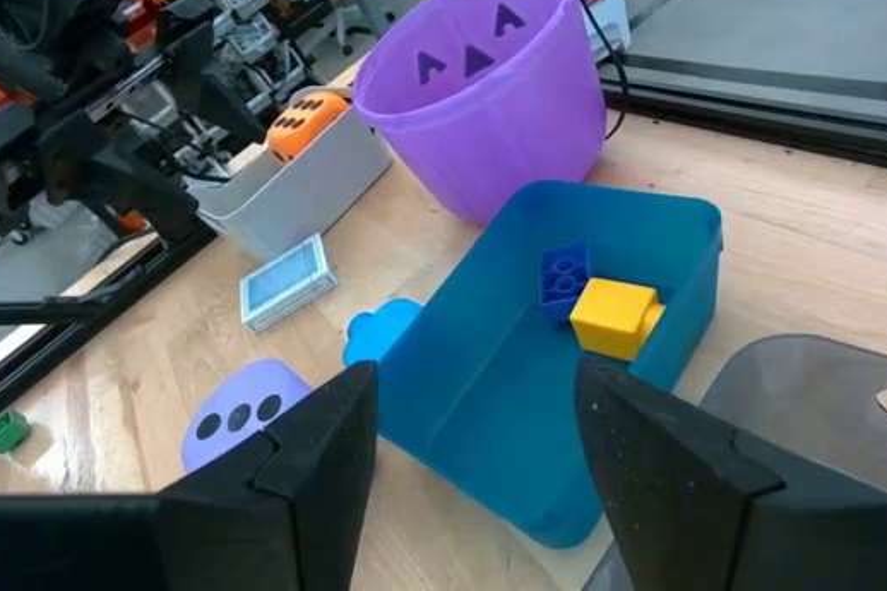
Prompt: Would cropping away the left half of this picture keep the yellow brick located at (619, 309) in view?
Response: yes

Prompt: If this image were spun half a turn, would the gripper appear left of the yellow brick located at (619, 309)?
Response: no

